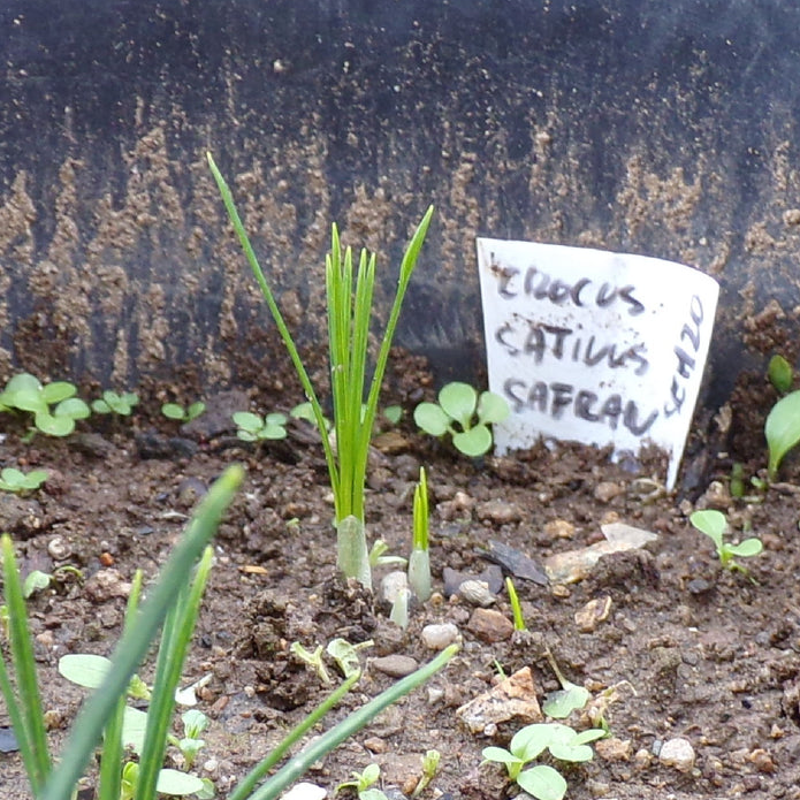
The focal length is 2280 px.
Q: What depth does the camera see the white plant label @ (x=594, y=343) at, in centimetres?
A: approx. 45.3 cm
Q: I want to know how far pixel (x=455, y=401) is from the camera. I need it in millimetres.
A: approx. 460 mm
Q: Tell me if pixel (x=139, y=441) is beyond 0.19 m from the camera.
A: yes
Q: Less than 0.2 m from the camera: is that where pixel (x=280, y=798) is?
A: no
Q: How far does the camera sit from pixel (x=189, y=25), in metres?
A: approx. 0.440 m
